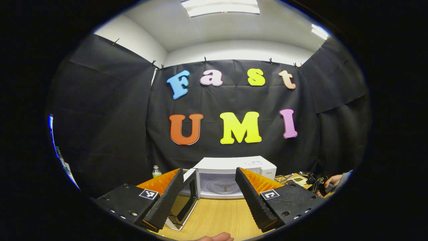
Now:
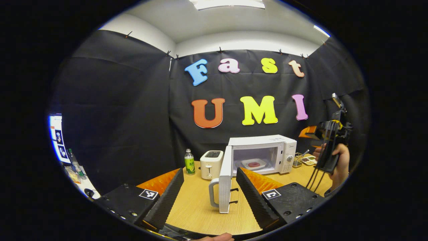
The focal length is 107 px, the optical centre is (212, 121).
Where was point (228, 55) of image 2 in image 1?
[213, 66]
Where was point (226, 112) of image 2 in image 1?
[203, 130]
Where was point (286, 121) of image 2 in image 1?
[271, 139]
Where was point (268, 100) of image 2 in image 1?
[252, 116]
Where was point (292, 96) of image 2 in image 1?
[280, 111]
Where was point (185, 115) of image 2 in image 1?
[162, 130]
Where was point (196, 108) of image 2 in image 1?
[173, 123]
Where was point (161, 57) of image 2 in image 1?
[145, 66]
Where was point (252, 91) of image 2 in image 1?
[235, 106]
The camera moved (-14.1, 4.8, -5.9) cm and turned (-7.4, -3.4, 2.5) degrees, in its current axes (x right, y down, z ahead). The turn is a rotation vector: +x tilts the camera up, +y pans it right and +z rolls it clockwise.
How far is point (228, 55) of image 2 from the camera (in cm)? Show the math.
Same point in image 1: (213, 66)
Lens distortion: too large to triangulate
Estimated depth: about 96.2 cm
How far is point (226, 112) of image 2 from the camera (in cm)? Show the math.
Same point in image 1: (203, 130)
Lens distortion: small
With the camera's turn undone = (203, 130) rotated by (7.4, 3.4, -2.5) degrees = (209, 116)
Disparity in x = 209 - 226 = -17 px
Pixels from centre = 209 - 212 = -3 px
Depth = (focal length * move right - pixels from centre * move ahead) / disparity = (107 * (-14.1) - (-3) * (-5.9)) / (-17) = (-1508.7 - 17.7) / (-17) = -1526.4 / (-17) = 89.8 cm
